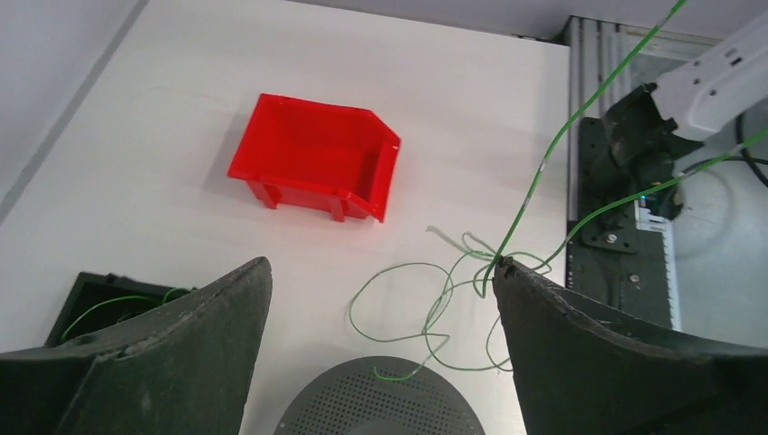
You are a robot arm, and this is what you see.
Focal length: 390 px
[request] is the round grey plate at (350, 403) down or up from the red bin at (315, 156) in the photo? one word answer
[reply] down
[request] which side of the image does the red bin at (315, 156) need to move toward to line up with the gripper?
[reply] right
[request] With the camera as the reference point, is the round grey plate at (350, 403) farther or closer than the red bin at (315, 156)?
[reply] closer
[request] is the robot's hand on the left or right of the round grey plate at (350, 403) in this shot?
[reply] right
